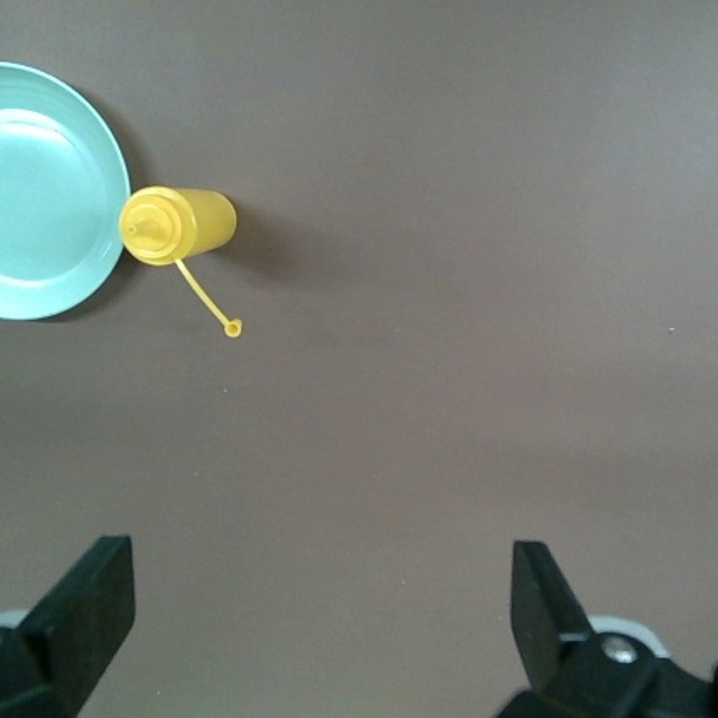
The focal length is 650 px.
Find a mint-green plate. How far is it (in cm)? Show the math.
Location: (4, 178)
Edge pixels: (5, 64), (5, 317)
Apparent size = 317 - 64 = 253 px
True size ~ 19.7 cm
Distance = focal length * true size / apparent size = 650 * 19.7 / 253 = 50.6 cm
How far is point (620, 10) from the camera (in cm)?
49.4
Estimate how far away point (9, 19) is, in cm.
50.3
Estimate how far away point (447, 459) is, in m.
0.566
